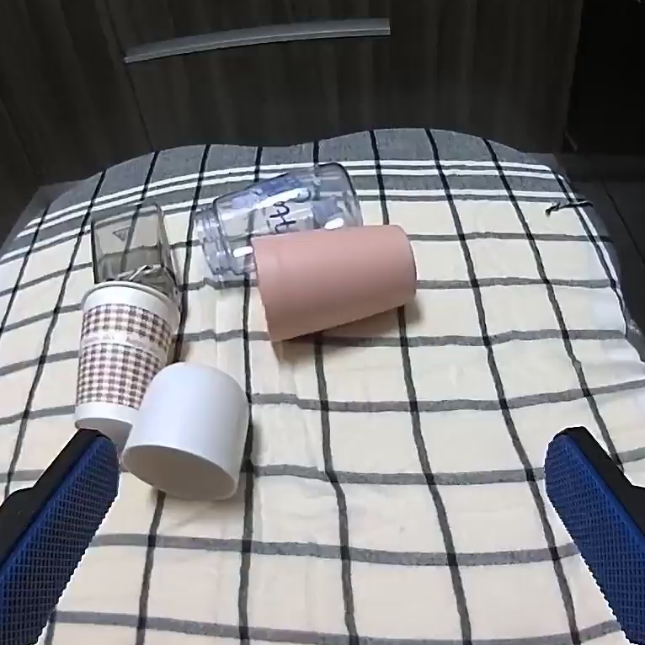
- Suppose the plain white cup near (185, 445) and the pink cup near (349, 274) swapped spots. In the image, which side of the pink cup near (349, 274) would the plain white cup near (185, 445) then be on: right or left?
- right
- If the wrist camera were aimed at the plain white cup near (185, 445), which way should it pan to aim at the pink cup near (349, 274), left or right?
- right
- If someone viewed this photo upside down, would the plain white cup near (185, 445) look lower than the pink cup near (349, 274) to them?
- no
